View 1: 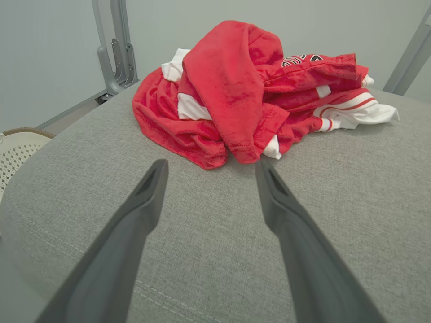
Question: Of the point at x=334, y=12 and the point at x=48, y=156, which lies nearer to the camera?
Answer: The point at x=48, y=156.

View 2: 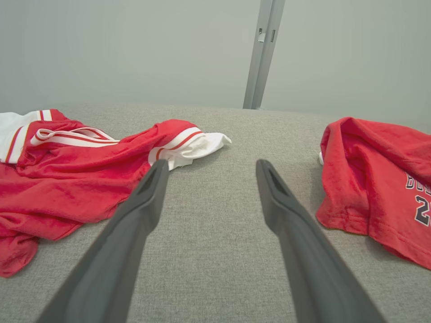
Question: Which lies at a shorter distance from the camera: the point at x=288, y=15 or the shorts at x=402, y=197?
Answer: The shorts at x=402, y=197.

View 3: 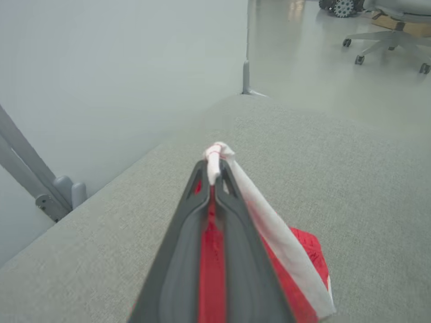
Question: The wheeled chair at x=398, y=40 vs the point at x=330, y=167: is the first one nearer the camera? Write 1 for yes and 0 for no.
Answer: 0

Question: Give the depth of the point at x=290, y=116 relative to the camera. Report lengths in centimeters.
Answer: 46.3 centimetres.

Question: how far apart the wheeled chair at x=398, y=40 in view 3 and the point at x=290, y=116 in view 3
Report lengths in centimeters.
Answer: 162.3 centimetres.

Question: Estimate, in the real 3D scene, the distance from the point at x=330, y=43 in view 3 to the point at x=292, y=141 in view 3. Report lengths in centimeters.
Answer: 186.4 centimetres.

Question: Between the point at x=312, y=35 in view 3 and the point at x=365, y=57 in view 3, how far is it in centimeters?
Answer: 60.0 centimetres.

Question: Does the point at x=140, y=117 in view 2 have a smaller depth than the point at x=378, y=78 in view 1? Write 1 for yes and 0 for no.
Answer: 1

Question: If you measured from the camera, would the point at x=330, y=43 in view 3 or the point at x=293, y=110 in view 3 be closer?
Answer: The point at x=293, y=110 in view 3.

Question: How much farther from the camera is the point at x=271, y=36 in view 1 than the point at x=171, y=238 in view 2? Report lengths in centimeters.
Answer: 6.9 centimetres.

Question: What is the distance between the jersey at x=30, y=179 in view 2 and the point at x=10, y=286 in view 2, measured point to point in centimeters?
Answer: 9.3 centimetres.

